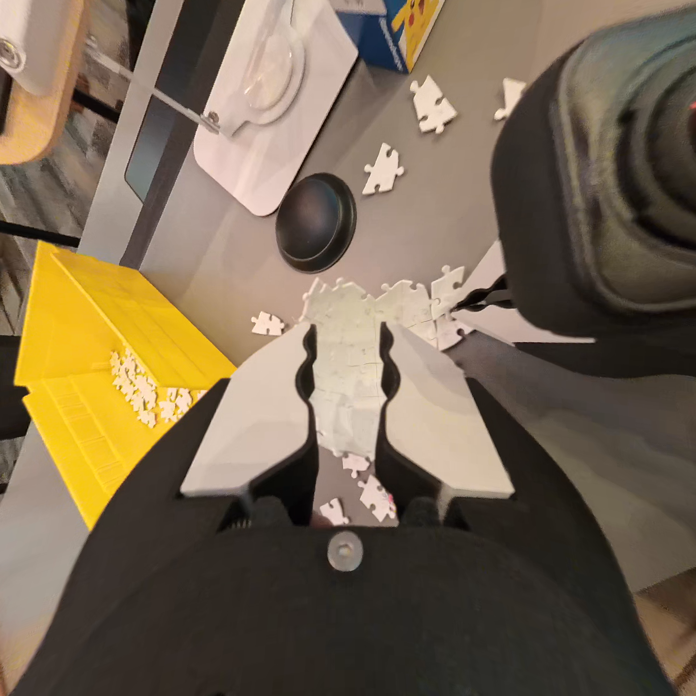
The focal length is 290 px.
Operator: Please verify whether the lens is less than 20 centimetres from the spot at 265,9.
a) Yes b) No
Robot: b
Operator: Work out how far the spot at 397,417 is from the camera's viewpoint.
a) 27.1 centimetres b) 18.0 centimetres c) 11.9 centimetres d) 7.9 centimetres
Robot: d
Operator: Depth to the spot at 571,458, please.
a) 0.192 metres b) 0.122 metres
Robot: a
